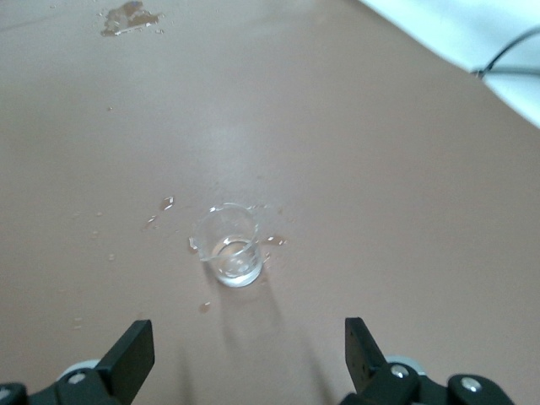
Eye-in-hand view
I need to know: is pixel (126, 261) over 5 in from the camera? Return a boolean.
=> True
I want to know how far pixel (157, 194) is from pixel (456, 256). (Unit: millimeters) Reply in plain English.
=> Measured in 3D, the distance from pixel (157, 194) to pixel (456, 256) is 302 mm.
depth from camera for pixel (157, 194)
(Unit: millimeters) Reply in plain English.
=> The z-distance from the camera to pixel (157, 194) is 359 mm.
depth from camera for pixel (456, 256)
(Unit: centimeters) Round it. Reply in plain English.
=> From the lens, pixel (456, 256) is about 28 cm away.
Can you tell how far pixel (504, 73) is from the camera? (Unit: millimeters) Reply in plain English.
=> The depth of pixel (504, 73) is 434 mm.
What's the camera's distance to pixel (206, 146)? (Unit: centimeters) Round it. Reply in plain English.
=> The distance from the camera to pixel (206, 146) is 40 cm.
